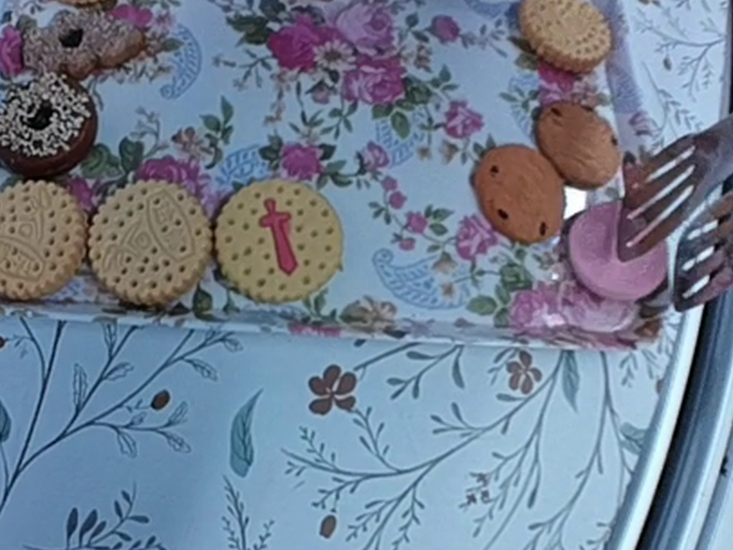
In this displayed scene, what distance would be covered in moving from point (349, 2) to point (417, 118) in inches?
2.64

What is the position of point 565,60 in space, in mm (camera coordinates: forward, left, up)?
(272, -96, 102)

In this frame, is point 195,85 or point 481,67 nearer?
point 195,85

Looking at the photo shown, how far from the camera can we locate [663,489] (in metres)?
0.253

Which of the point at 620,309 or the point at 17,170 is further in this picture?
the point at 620,309

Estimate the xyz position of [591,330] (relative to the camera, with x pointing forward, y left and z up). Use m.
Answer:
(0.247, -0.095, -0.022)

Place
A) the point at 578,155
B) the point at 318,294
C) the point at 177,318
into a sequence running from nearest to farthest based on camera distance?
the point at 177,318
the point at 318,294
the point at 578,155

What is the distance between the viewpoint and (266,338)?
22.6 centimetres

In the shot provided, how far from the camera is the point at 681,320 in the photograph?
0.264m

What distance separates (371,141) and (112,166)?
106 mm

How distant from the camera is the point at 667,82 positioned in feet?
0.972

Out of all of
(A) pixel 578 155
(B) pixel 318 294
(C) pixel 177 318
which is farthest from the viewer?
(A) pixel 578 155

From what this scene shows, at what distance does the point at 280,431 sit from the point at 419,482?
5.6 cm

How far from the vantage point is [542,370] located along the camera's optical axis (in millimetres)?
242

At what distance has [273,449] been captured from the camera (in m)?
0.216

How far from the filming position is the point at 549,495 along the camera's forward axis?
0.230 metres

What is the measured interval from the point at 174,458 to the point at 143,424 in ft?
0.056

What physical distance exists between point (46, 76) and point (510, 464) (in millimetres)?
244

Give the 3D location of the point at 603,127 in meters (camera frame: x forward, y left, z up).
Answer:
(0.269, -0.111, 0.069)

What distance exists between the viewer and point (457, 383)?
234mm

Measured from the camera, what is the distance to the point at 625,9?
30.5 cm

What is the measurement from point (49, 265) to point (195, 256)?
0.056m

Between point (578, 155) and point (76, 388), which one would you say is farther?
point (578, 155)
